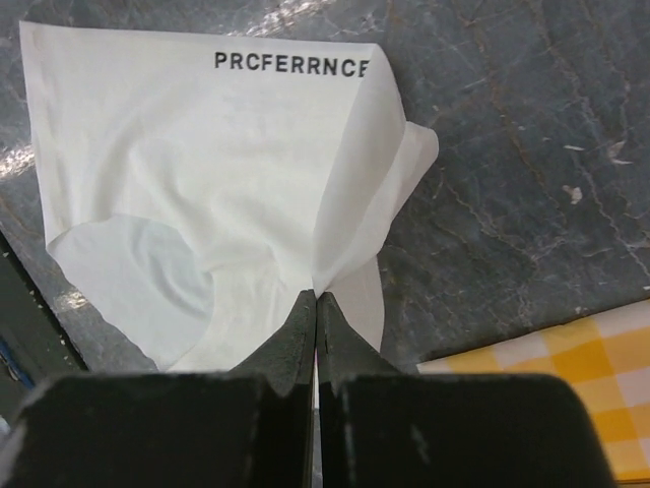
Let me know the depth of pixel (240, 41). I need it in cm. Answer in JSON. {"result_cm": 19.7}
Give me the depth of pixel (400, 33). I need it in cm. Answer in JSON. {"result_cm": 18.2}
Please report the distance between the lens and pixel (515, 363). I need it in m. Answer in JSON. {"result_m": 0.221}
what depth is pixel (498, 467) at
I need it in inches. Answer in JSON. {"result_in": 1.2}
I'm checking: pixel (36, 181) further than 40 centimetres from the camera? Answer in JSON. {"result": false}
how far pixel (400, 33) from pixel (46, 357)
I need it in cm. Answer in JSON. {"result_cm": 34.5}
